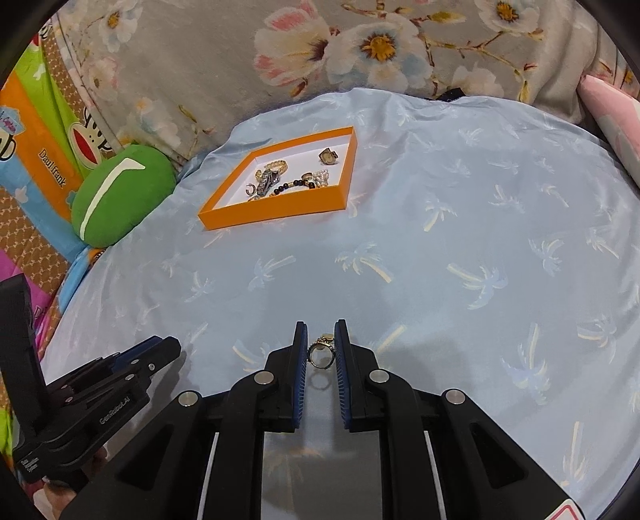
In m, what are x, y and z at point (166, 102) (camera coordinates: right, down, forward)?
(-0.392, -0.422, 0.426)

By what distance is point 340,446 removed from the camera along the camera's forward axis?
113 millimetres

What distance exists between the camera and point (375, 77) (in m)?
0.389

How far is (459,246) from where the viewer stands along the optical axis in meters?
0.185

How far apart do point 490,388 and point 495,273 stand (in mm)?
90

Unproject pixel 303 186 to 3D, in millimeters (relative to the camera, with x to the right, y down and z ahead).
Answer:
(-26, -115, 330)

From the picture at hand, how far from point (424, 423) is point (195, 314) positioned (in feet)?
0.722

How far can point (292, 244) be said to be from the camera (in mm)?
248

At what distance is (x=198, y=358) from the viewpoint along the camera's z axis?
18.2cm

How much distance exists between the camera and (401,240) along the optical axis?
209 millimetres

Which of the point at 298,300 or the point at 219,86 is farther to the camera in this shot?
the point at 219,86

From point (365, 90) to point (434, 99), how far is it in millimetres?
167

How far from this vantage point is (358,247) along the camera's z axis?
0.218 metres

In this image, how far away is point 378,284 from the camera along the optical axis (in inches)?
7.28

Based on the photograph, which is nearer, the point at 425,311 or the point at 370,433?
the point at 370,433

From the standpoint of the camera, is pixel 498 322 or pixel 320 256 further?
pixel 320 256

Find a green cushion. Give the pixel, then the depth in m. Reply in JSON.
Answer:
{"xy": [120, 192], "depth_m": 0.466}

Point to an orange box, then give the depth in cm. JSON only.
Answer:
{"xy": [272, 210], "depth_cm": 28.3}

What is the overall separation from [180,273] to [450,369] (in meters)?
0.303
